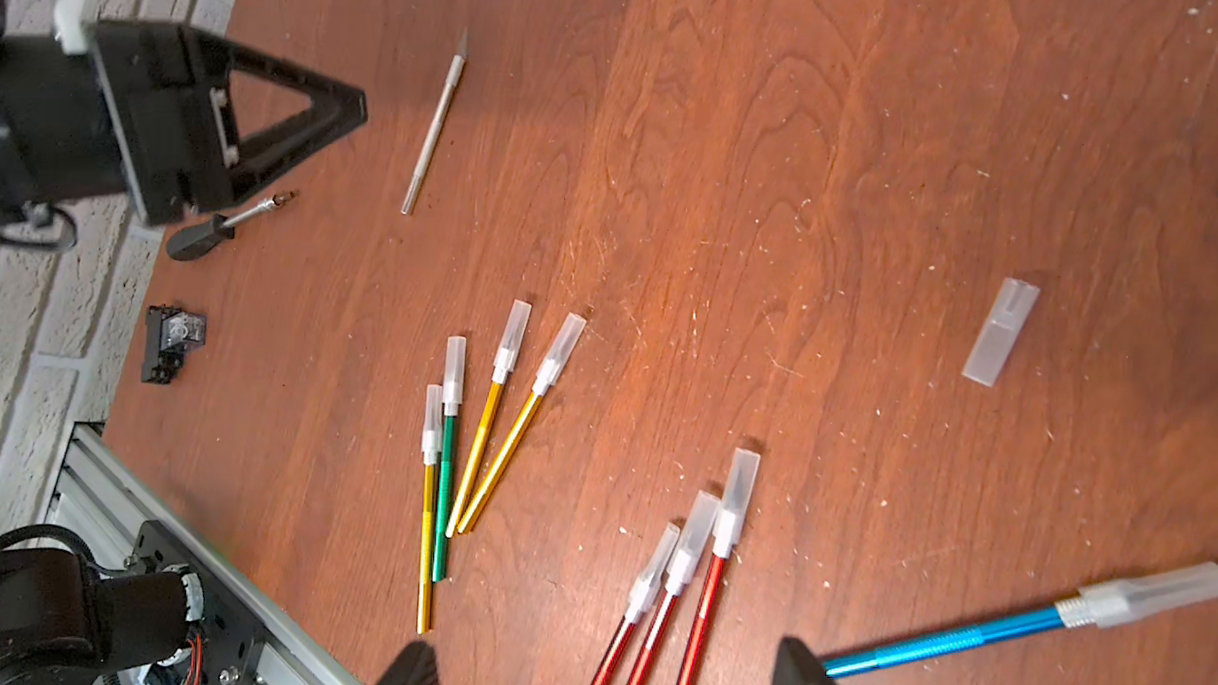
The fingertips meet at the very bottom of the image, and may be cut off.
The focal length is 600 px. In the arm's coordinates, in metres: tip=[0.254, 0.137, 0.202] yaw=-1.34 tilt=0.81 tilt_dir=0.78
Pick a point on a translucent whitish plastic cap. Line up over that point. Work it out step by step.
Translucent whitish plastic cap: at (573, 321)
Where the gripper would land: (826, 545)
Gap right in the picture ≈ -0.129 m
Gap up in the picture ≈ 0.107 m
Picture right, in the arm's axes = (cos(yaw), sin(yaw)) = (cos(-1.34), sin(-1.34)) = (0.229, -0.973)
Picture up, in the arm's axes = (-sin(yaw), cos(yaw)) = (0.973, 0.229)
Move = gap right × picture right + gap up × picture up = -0.129 × (0.229, -0.973) + 0.107 × (0.973, 0.229) = (0.075, 0.150) m
Target = tip + move = (0.254, 0.137) + (0.075, 0.150) = (0.329, 0.287) m
Distance to move = √(0.075² + 0.150²) = 0.168 m
Already lined up (within 0.02 m)? 0.168 ≥ 0.02, so no
